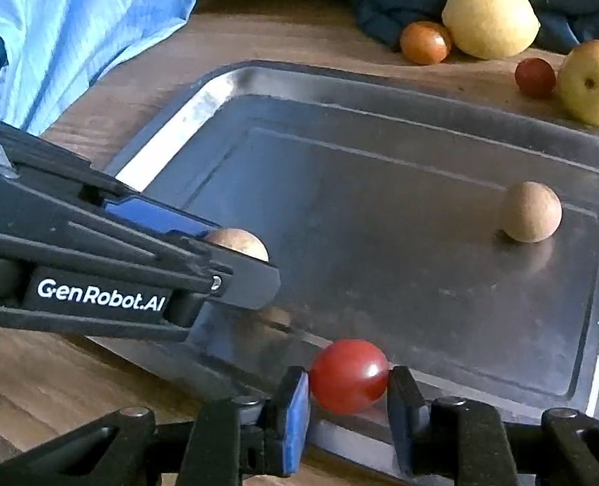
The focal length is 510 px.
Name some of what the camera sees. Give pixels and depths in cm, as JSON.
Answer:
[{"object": "cherry tomato", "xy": [348, 376], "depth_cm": 13.8}]

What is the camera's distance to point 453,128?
0.268 m

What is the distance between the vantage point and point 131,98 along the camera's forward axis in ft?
1.151

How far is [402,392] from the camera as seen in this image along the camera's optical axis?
11.3 cm

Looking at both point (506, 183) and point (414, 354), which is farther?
point (506, 183)

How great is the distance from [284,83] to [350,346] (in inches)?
8.34

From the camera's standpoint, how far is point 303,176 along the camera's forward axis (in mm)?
264

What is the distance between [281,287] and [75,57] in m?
0.244

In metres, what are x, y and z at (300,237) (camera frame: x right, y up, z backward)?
(0.001, 0.003, -0.238)

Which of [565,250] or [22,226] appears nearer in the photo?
[22,226]

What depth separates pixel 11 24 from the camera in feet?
0.909

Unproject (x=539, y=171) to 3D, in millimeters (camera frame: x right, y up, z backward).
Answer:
(122, 38, -240)

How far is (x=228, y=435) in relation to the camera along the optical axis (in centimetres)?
8.1

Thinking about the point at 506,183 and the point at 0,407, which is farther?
the point at 506,183

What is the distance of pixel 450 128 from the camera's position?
26.8 centimetres

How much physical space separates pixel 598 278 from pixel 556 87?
0.401 feet

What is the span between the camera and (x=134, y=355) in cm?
19.4
